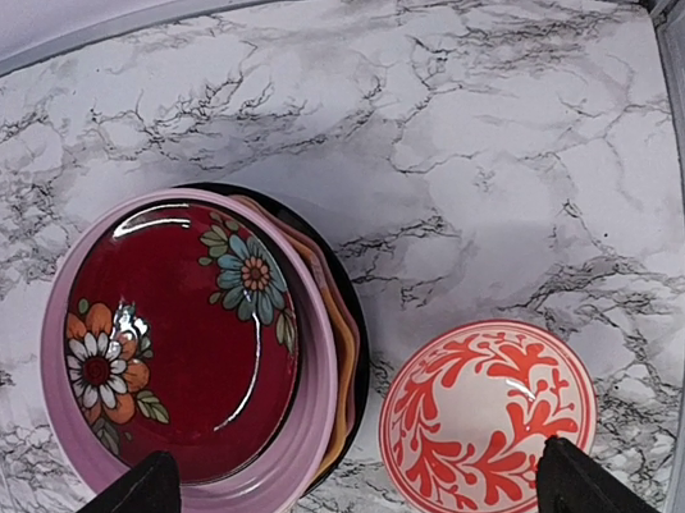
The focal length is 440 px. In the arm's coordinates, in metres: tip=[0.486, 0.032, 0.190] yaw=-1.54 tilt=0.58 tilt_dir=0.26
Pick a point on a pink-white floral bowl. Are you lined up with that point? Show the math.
Pink-white floral bowl: at (487, 418)
Where the gripper would land: (391, 383)
Error right in the image: about 0.056 m
Error up in the image: about -0.032 m
Image right, in the arm's axes = (cos(yaw), sin(yaw)) = (cos(-1.54), sin(-1.54)) = (0.031, -1.000)
Image up, in the arm's axes = (-sin(yaw), cos(yaw)) = (1.000, 0.031)
Move = error right * image right + error up * image up = 0.056 * (0.031, -1.000) + (-0.032) * (1.000, 0.031) = (-0.030, -0.057) m
Target = tip + move = (0.486, 0.032) + (-0.030, -0.057) = (0.456, -0.025) m
Distance to move = sqrt((-0.030)^2 + (-0.057)^2) = 0.064 m
Lined up (within 0.02 m)? 0.064 >= 0.02, so no
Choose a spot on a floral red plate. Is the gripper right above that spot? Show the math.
Floral red plate: at (169, 335)
Where the gripper would land: (391, 383)
Error right in the image: about -0.123 m
Error up in the image: about 0.020 m
Image right, in the arm's axes = (cos(yaw), sin(yaw)) = (cos(-1.54), sin(-1.54)) = (0.031, -1.000)
Image up, in the arm's axes = (-sin(yaw), cos(yaw)) = (1.000, 0.031)
Move = error right * image right + error up * image up = -0.123 * (0.031, -1.000) + 0.020 * (1.000, 0.031) = (0.016, 0.124) m
Target = tip + move = (0.486, 0.032) + (0.016, 0.124) = (0.502, 0.156) m
Distance to move = sqrt(0.016^2 + 0.124^2) = 0.125 m
Lined up (within 0.02 m)? 0.125 >= 0.02, so no
